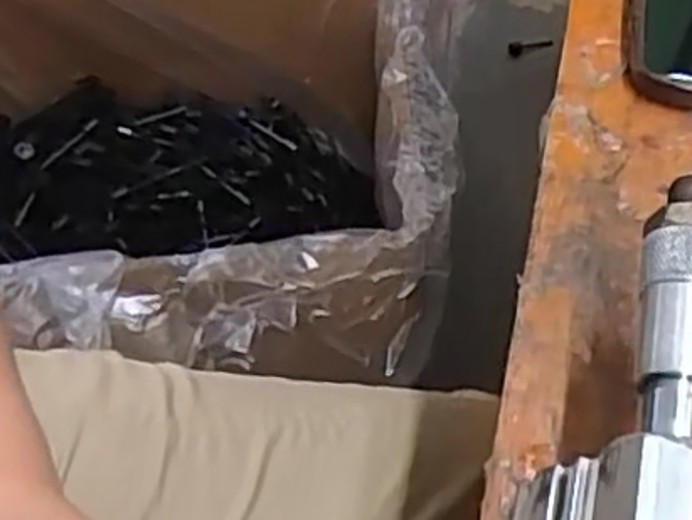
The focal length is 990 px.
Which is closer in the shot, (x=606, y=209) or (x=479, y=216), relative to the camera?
(x=606, y=209)

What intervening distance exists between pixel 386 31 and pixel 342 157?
241mm

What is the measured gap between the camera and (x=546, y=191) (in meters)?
0.342

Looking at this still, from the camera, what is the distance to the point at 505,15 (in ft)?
4.194

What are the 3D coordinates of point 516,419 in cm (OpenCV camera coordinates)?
(5.2, 4.9, 30.2)

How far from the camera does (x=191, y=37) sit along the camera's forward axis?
0.861 m

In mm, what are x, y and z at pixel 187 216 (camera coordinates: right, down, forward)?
(-135, -39, 889)

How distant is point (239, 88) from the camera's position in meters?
0.917

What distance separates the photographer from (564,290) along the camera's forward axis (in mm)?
322

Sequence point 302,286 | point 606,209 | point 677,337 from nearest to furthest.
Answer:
point 677,337 < point 606,209 < point 302,286

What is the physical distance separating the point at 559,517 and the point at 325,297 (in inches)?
16.24

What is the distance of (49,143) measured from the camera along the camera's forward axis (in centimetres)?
89.9

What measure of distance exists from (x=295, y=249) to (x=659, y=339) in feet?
1.339

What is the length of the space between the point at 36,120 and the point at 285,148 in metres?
0.218

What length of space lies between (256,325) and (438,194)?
141 millimetres

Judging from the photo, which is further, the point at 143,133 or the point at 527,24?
the point at 527,24

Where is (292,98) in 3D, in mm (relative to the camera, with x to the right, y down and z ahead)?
(-49, -150, 921)

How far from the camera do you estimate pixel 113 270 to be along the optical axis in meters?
0.639

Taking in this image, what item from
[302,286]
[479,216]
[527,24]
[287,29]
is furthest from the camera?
[527,24]

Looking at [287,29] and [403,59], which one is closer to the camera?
[403,59]

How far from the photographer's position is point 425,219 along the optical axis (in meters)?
0.630

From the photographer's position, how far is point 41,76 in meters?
0.911

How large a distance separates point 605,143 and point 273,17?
0.538 meters
